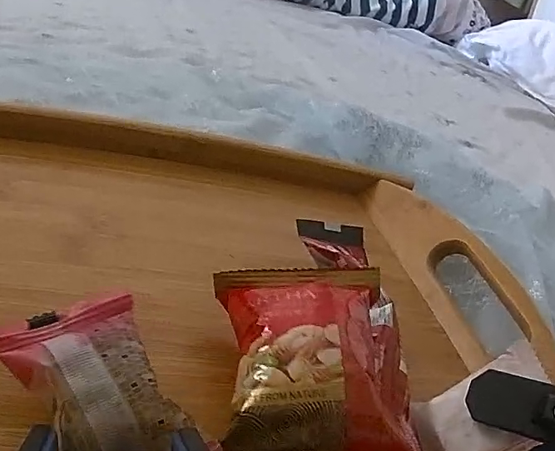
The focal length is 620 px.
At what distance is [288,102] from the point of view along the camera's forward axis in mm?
492

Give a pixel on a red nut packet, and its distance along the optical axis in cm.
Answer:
(309,367), 18.7 cm

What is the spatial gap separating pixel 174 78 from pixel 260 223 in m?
0.214

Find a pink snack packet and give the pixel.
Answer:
[92, 367]

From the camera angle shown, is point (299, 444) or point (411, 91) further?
point (411, 91)

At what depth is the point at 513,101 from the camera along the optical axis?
104.9 centimetres

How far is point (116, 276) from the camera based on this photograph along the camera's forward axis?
241 millimetres

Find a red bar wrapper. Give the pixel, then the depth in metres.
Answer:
[334,250], 0.272 metres

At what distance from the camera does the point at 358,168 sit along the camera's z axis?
39.2cm

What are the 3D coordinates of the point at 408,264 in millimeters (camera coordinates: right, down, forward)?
(73, 20, 340)

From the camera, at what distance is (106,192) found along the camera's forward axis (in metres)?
0.291

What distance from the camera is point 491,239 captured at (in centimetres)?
37.4

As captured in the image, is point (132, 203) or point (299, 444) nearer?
point (299, 444)

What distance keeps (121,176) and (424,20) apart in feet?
3.865

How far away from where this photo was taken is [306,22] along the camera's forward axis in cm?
98.1

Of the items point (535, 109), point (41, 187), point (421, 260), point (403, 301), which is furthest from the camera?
point (535, 109)

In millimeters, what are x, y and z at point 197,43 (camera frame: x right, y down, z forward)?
(-80, -198, 654)

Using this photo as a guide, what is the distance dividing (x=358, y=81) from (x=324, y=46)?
155mm

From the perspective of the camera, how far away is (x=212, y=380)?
0.700 ft

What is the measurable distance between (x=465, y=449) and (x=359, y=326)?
59 millimetres
